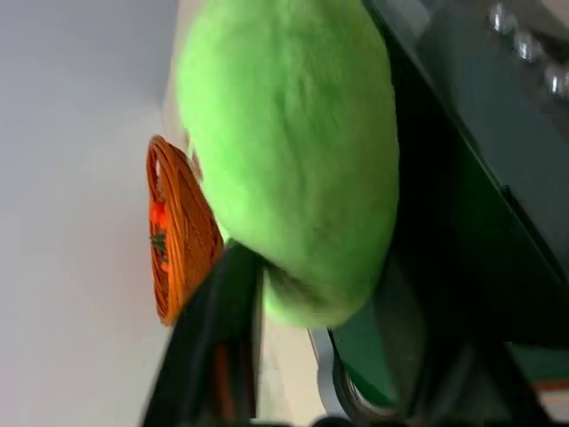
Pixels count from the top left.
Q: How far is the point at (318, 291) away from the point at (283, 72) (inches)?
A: 1.8
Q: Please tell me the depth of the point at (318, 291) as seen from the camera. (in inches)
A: 3.0
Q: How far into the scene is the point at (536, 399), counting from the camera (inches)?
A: 2.5
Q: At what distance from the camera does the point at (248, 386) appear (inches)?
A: 3.0
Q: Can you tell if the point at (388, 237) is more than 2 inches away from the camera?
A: Yes
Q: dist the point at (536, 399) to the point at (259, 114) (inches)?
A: 2.9
